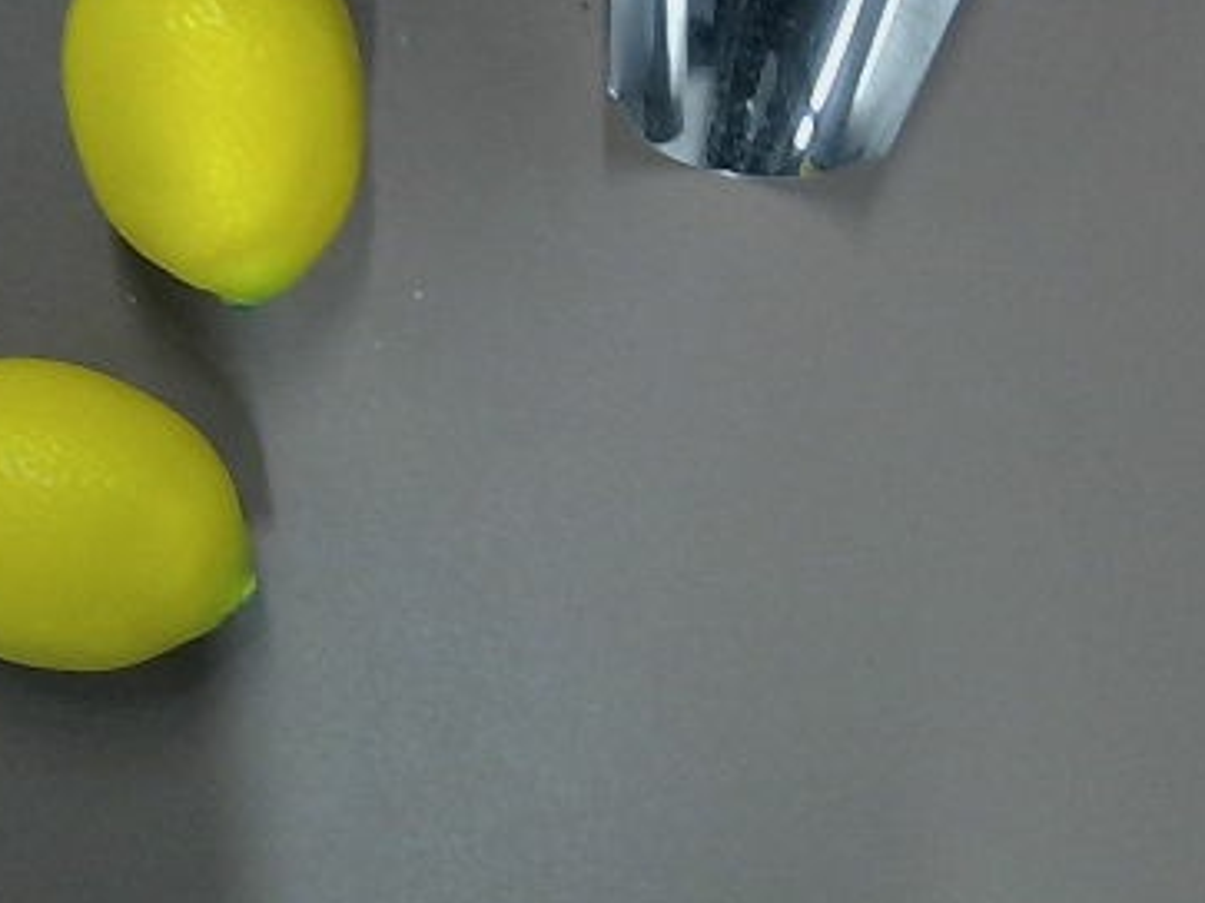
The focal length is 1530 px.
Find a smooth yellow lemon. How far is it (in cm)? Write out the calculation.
Pixel: (51, 519)
Edges: (58, 363), (58, 668)
Span in pixels = 668 - 363 = 305 px
Physical span ≈ 6.8 cm
Depth = focal length · physical span / span in pixels = 1530 · 6.8 / 305 = 34.1 cm
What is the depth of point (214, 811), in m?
0.401
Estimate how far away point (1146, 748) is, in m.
0.414
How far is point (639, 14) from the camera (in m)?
0.371
